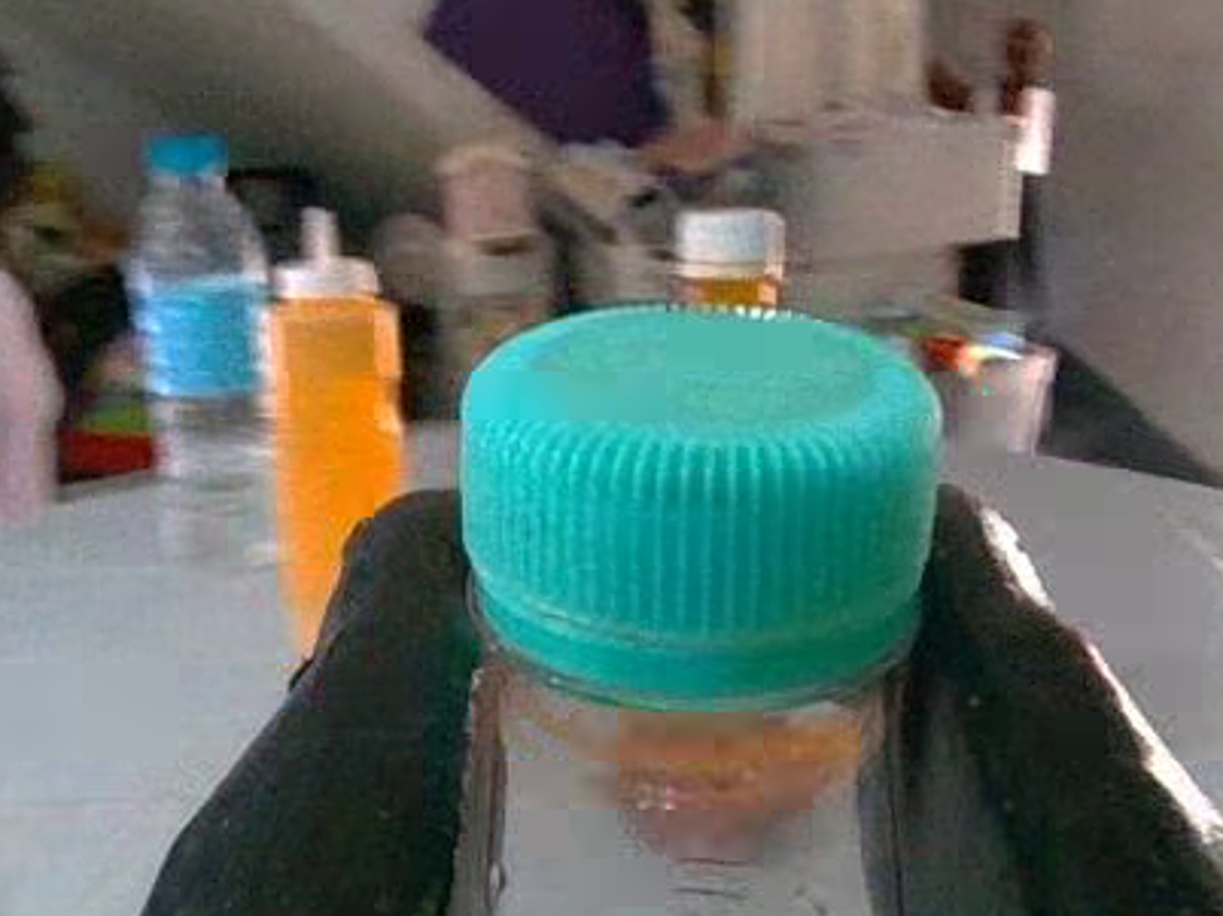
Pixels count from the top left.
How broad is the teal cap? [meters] 0.028
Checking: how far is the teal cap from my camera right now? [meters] 0.064
